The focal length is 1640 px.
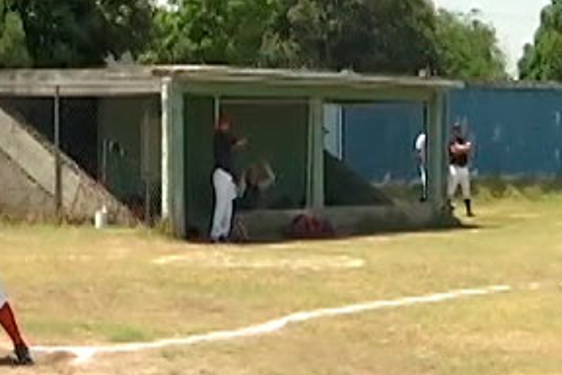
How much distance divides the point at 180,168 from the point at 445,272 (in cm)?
686

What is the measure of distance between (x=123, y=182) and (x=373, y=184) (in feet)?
19.6

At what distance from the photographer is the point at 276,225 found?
90.2 ft

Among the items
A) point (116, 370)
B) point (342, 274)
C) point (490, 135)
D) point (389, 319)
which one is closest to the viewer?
point (116, 370)

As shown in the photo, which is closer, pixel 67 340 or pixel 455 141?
pixel 67 340

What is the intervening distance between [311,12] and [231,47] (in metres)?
4.89

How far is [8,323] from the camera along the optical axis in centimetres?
1173

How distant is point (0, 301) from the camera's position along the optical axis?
1170 cm

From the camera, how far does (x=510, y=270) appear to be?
801 inches

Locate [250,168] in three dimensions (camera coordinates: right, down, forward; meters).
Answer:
(-0.54, -0.33, 29.33)

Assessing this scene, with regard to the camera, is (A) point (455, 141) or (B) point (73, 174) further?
(A) point (455, 141)

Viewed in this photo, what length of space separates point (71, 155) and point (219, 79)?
4936 millimetres

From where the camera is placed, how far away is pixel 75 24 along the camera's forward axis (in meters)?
35.7

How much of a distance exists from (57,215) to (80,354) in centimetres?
1555

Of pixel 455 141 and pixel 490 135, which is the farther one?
pixel 490 135

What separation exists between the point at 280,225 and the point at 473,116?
1301cm

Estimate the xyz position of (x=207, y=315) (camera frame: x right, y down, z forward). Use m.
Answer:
(-0.68, 1.19, 15.27)

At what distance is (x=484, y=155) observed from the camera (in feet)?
131

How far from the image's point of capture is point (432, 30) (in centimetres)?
6767

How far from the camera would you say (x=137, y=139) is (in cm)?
2969

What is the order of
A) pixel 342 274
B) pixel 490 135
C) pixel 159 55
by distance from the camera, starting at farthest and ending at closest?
1. pixel 159 55
2. pixel 490 135
3. pixel 342 274

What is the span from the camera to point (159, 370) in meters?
11.8

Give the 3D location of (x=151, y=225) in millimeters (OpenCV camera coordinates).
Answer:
(-2082, 612, 26300)
